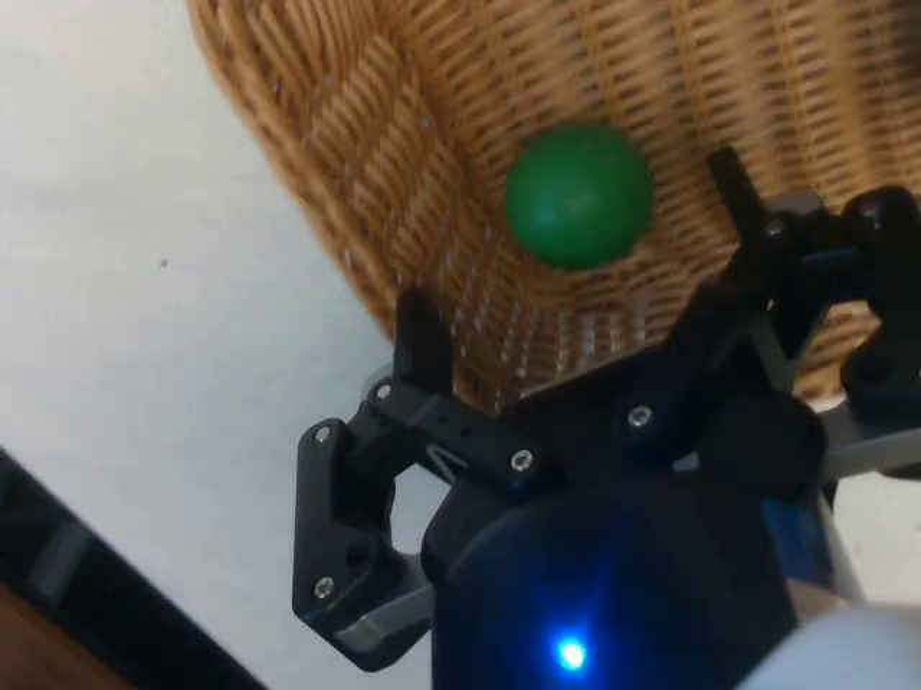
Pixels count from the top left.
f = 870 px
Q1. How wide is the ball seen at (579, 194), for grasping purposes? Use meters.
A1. around 0.044 m

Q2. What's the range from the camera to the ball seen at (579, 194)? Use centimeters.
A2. around 24.9 cm

